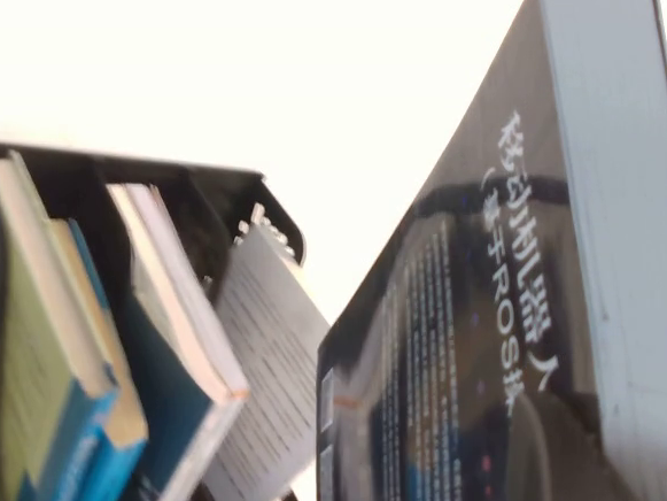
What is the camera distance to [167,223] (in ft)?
1.65

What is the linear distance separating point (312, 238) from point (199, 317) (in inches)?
14.32

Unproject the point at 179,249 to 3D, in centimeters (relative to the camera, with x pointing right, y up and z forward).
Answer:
(-10.9, 0.0, 48.8)

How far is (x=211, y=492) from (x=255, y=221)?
0.805 feet

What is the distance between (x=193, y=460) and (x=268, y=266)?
18.4cm

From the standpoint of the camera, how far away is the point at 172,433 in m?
0.44

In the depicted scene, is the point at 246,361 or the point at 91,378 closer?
the point at 91,378

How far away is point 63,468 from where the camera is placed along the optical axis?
1.314 feet

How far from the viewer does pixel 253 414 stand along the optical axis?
0.59 m

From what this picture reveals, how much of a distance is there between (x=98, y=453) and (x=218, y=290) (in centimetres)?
22.2

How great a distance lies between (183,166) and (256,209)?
0.10 meters

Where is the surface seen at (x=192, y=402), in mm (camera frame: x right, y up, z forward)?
(-87, -93, 422)

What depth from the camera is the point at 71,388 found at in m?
0.39

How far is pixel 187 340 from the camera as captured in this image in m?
0.43

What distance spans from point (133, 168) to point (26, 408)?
7.49 inches

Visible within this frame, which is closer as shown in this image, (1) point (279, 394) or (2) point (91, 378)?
(2) point (91, 378)

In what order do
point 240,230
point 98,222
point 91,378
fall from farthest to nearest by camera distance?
1. point 240,230
2. point 98,222
3. point 91,378

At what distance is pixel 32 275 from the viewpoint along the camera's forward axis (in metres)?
0.41

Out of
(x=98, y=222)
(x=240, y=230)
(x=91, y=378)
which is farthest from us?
(x=240, y=230)

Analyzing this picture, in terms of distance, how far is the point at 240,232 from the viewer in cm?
65.8

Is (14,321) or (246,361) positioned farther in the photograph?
(246,361)

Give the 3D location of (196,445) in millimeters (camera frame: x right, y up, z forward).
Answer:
(-87, -125, 441)

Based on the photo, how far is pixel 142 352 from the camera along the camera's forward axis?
0.45 meters
